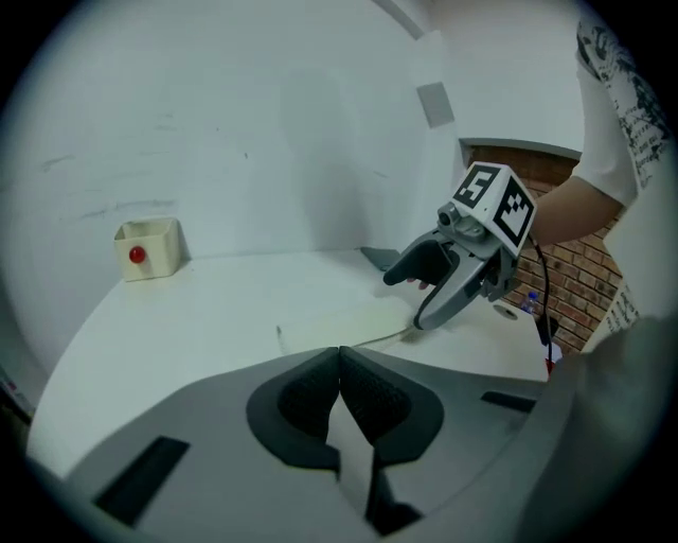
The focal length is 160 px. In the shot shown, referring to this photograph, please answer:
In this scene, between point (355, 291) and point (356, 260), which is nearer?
point (355, 291)

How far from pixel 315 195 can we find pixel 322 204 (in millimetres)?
37

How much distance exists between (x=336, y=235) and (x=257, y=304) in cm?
39.9

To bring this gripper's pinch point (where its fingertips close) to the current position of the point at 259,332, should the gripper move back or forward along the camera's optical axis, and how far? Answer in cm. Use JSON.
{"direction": "forward", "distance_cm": 6.2}

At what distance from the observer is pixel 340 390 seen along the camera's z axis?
0.098m

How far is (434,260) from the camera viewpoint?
0.671 ft

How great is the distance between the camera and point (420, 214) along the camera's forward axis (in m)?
0.842

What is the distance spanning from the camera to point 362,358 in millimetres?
87

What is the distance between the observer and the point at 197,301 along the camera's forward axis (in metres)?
0.194

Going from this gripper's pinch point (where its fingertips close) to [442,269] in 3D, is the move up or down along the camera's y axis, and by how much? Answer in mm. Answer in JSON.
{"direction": "up", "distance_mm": 54}

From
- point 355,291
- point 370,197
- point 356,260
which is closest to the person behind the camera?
point 355,291

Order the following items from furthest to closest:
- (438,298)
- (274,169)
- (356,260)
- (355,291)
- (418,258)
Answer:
(356,260) > (274,169) > (355,291) > (418,258) > (438,298)

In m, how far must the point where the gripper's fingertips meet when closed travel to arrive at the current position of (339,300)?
0.155

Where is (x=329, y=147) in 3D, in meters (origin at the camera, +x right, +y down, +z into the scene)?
(-0.029, -0.385, 0.430)

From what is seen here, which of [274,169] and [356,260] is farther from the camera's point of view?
[356,260]

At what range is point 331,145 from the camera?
0.429 meters

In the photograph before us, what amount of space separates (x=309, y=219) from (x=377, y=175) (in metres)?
0.343

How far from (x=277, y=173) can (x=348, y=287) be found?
0.354 m

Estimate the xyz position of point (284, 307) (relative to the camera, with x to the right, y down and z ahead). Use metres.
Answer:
(-0.081, 0.054, 0.227)

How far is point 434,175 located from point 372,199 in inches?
19.13

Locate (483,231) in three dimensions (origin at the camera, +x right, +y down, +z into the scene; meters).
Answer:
(0.150, -0.040, 0.131)

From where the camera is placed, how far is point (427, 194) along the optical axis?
790 mm

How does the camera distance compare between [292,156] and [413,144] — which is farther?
[413,144]

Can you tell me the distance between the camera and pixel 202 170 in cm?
27.0

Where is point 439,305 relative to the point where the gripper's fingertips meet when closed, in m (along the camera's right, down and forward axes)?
(0.088, -0.019, 0.027)

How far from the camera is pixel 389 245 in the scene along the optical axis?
2.521ft

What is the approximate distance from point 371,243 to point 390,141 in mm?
455
